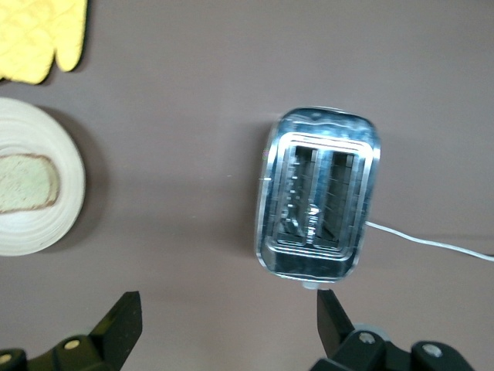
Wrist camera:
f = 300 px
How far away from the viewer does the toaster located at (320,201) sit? 42.2 cm
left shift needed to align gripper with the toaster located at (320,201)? no
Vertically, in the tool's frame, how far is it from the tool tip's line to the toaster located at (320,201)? 0.9 cm up
